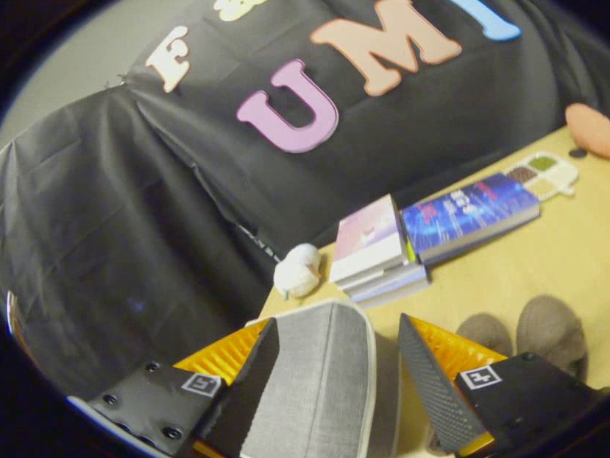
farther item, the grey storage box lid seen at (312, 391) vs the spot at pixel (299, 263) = The spot at pixel (299, 263)
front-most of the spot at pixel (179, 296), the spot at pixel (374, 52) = The spot at pixel (374, 52)
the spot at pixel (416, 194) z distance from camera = 74.1cm
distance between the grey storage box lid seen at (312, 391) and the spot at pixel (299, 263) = 46.0cm
